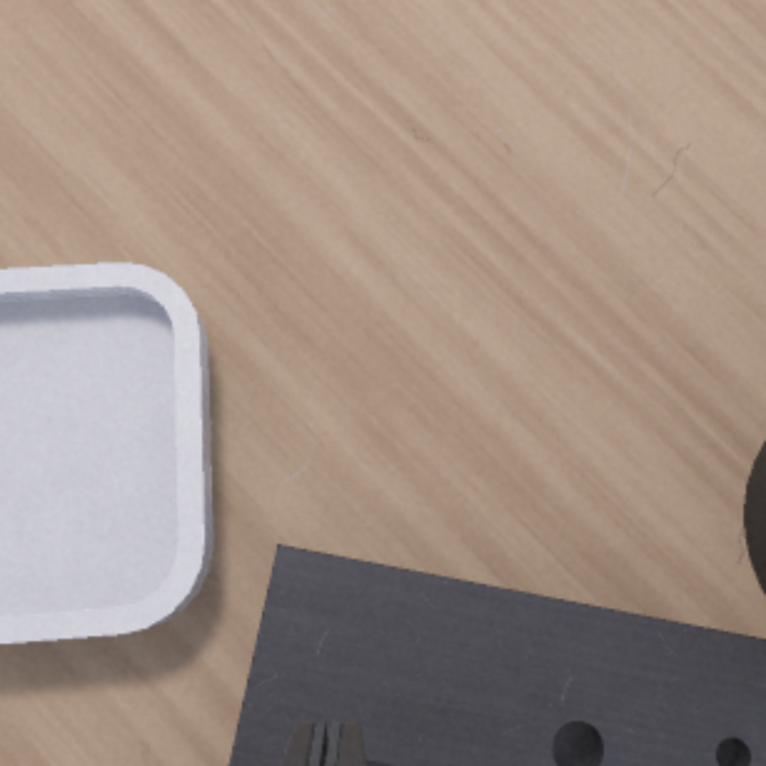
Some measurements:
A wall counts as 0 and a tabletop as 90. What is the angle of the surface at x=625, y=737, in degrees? 90 degrees.
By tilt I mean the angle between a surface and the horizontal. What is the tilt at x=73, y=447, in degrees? 0 degrees.
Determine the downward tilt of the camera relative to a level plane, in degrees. 80 degrees.
